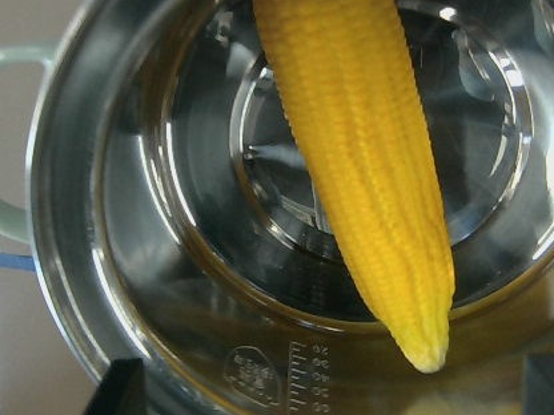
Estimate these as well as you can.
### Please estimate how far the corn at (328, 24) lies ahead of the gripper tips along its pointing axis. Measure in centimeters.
around 5 centimeters

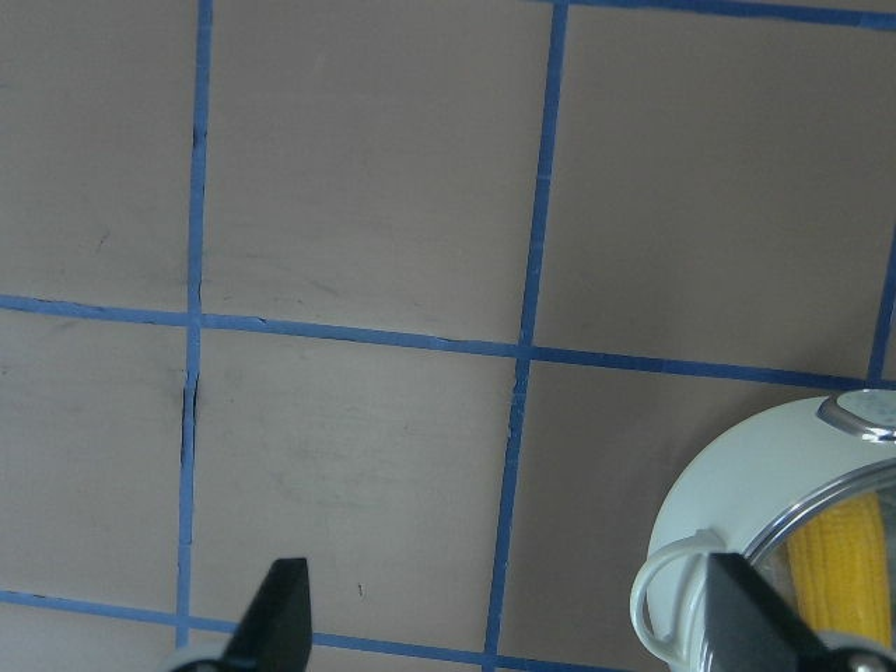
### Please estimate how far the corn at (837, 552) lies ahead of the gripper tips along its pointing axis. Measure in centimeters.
around 20 centimeters

